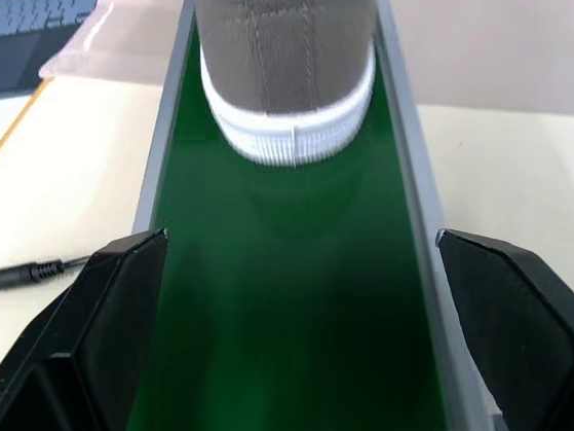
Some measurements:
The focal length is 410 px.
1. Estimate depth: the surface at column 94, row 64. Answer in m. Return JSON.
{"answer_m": 0.283}
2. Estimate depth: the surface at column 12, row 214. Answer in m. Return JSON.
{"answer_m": 0.213}
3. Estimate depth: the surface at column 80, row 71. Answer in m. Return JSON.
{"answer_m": 0.280}
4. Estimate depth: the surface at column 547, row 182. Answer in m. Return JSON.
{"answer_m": 0.201}
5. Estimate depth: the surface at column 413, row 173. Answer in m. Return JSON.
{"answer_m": 0.161}
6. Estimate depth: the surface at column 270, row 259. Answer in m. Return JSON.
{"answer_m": 0.117}
